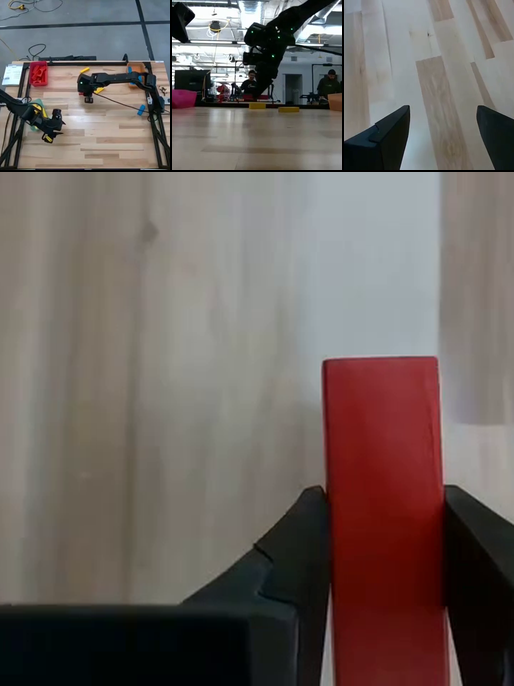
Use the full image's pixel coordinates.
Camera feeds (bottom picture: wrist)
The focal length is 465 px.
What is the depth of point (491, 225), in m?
0.155
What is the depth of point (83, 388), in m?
0.145
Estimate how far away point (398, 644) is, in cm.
8.7
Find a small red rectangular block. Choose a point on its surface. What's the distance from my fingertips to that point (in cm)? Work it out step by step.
Where the fingertips would meet: at (370, 511), depth ≈ 10.9 cm
Small red rectangular block: at (384, 481), depth ≈ 8.9 cm
Ahead = object depth - fingertip depth = 8.9 - 10.9 = -2.0 cm
Right of the fingertips ≈ 0.1 cm
Down from the fingertips ≈ -0.9 cm
Distance = √(ahead² + right² + down²) = √((-2.0)² + 0.1² + (-0.9)²) = 2.2 cm
